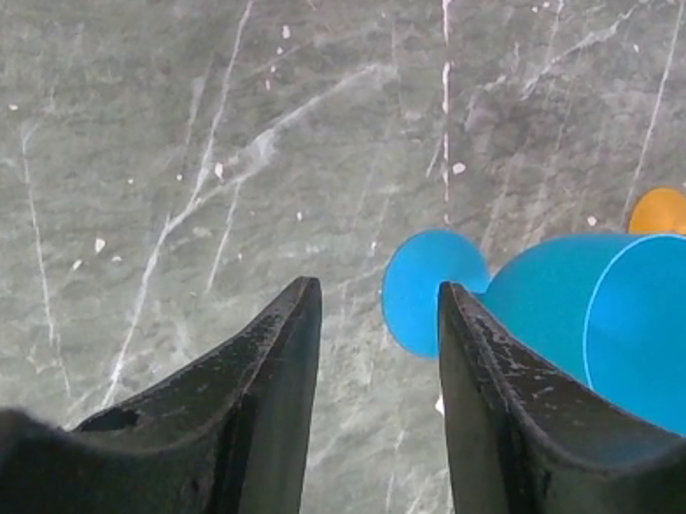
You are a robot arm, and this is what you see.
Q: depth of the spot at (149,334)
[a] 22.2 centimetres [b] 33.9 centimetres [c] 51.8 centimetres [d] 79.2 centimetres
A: b
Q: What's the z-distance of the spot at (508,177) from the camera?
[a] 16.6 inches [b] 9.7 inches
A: a
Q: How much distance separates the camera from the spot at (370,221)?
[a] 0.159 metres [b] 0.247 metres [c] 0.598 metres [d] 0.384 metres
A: d
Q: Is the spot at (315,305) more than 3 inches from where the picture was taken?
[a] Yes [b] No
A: a
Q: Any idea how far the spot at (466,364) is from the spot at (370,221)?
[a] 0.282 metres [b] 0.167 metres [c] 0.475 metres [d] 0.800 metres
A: a
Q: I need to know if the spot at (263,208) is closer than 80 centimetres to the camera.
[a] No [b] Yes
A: b
